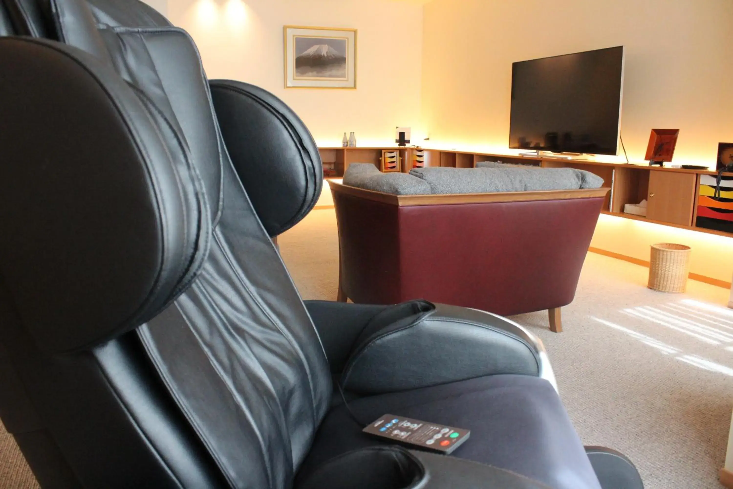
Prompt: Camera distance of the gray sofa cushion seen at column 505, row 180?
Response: About 429cm

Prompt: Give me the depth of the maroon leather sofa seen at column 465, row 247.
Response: About 425cm

